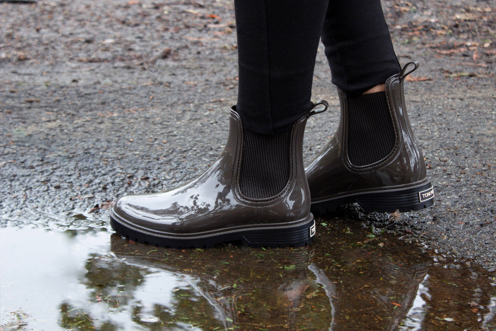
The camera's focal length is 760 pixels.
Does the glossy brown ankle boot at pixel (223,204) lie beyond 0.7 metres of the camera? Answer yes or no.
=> yes
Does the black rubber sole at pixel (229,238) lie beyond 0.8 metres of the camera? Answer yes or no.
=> yes
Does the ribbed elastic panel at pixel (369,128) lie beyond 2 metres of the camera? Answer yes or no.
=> no
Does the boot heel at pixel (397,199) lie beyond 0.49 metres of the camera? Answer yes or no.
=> yes
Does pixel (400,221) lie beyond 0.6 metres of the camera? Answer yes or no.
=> yes
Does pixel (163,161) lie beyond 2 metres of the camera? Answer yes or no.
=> no
